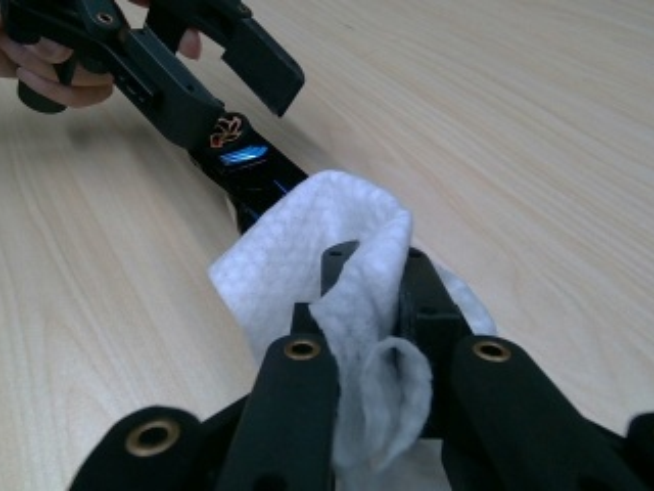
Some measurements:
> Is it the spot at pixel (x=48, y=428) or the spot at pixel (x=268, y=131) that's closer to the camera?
The spot at pixel (x=48, y=428).
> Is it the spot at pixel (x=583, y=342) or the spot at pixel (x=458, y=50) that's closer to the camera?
The spot at pixel (x=583, y=342).
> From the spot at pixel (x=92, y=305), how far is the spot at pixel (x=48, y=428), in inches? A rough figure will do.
2 in.
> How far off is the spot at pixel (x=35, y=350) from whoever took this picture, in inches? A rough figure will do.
7 in.
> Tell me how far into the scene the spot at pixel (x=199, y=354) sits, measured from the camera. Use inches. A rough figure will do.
7 in.
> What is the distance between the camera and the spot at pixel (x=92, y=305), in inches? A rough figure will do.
8 in.
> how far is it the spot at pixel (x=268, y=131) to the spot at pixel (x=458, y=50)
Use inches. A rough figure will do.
7 in.
